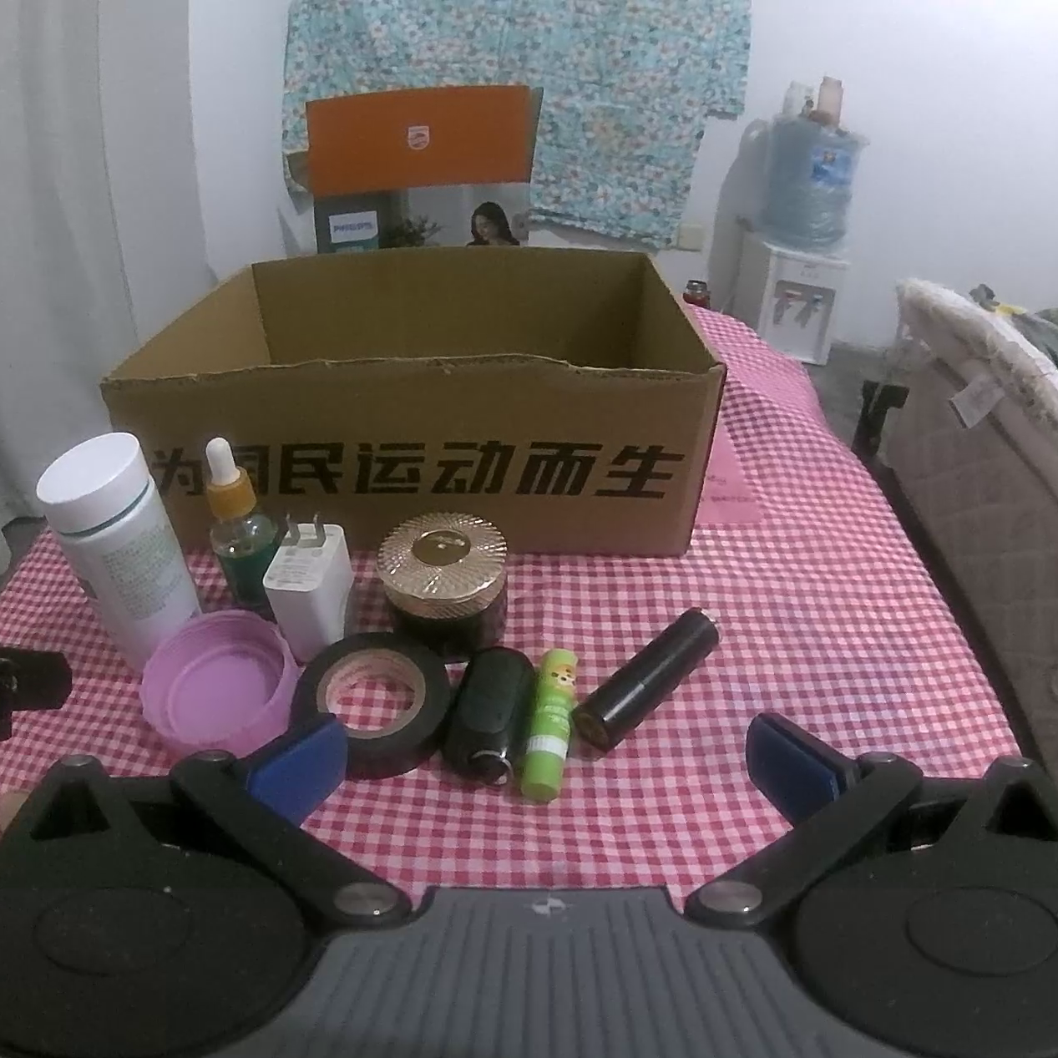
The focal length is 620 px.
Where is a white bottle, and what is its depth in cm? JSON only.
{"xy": [101, 503], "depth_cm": 19.1}
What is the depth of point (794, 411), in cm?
43.7
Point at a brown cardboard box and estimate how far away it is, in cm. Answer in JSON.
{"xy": [542, 393], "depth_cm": 25.8}
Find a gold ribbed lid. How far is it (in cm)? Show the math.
Pixel: (444, 563)
Edges: (377, 566), (504, 566)
Apparent span = 504 - 377 = 127 px
Real span ~ 5.3 cm
Distance from the camera = focal length * real span / apparent span = 620 * 5.3 / 127 = 25.9 cm
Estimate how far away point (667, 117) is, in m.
1.417
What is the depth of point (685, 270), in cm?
174.5
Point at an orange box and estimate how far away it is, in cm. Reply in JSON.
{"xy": [384, 141], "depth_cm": 93.9}
